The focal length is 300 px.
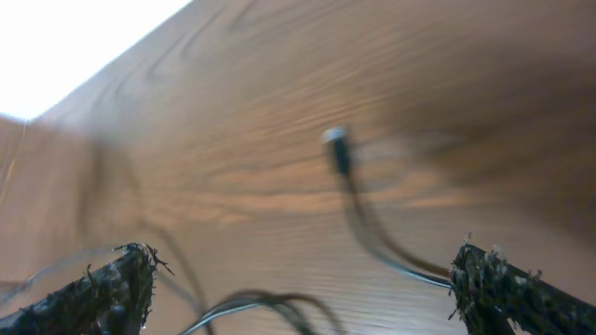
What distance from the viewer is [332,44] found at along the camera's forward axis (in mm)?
278

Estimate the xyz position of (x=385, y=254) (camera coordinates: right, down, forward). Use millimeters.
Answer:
(61, 60, 204)

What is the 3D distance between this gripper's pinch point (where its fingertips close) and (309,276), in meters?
0.15

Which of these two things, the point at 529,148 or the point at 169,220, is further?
the point at 169,220

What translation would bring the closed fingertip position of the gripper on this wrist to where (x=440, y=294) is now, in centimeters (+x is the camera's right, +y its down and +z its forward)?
(8.8, 4.2, 8.5)

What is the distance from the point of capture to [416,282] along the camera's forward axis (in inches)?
7.43

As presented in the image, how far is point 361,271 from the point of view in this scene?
8.31 inches

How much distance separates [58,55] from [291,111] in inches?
24.18

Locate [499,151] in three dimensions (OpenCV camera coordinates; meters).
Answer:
(0.123, -0.009, 0.180)

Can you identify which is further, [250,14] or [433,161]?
[250,14]

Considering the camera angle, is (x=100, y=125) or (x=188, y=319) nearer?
(x=188, y=319)

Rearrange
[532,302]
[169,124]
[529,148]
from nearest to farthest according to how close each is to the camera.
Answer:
[532,302] < [529,148] < [169,124]

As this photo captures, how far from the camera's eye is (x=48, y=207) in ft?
2.03

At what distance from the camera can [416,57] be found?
0.23 metres

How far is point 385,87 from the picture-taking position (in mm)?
235

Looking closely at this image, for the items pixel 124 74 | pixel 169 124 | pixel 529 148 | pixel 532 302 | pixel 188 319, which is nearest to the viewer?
pixel 532 302

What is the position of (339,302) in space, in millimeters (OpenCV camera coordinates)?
(31, 98, 214)

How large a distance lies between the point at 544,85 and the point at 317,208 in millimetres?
167

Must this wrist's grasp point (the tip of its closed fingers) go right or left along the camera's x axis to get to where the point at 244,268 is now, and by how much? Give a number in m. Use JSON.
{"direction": "left", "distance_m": 0.046}

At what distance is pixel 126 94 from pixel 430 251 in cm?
54.0

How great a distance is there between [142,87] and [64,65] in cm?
31.3

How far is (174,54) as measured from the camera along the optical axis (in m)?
0.46

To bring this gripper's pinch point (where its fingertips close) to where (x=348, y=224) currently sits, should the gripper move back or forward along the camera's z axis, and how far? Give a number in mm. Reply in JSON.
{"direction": "forward", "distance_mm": 130}

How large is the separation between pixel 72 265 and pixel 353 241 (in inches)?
19.47

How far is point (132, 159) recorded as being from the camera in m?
0.45

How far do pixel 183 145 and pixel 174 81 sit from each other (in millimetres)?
116

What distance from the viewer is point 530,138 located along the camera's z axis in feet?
0.57
